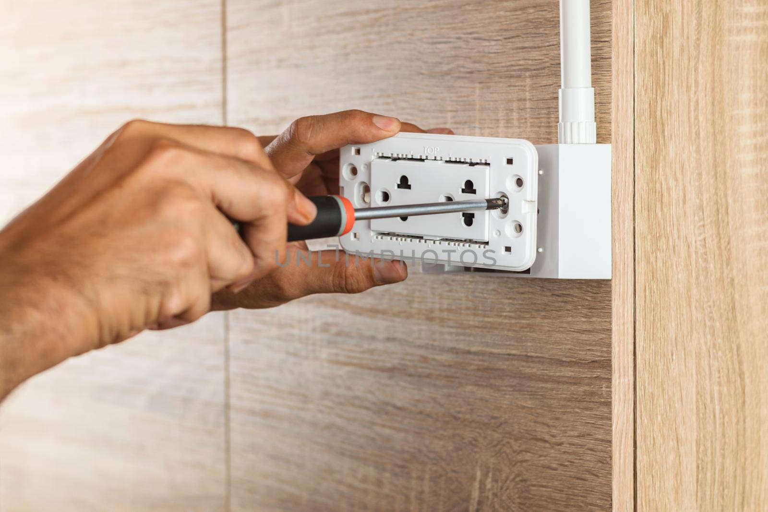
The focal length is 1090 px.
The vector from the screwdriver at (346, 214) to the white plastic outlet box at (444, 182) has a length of 0.092m.
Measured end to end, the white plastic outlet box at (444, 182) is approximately 0.118m.
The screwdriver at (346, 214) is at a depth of 0.573m.
